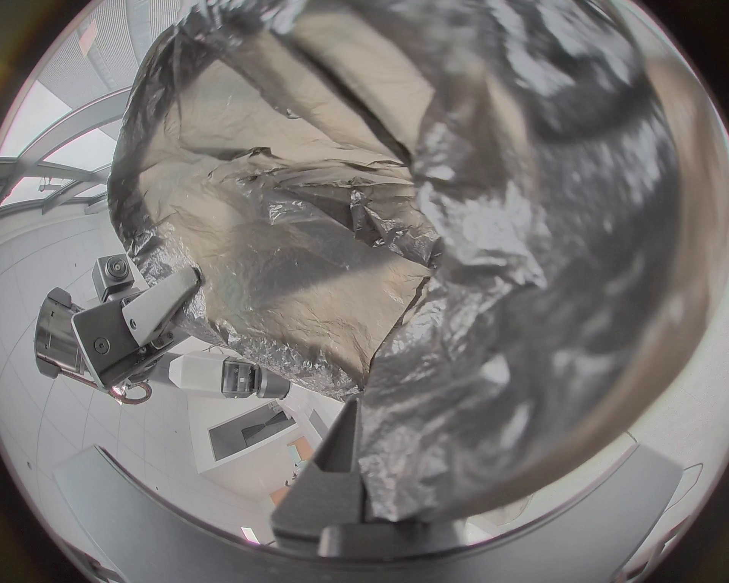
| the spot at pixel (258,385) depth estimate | 13.7 inches |
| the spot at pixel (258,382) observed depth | 13.8 inches |
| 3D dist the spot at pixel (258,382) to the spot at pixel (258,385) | 0.3 inches |
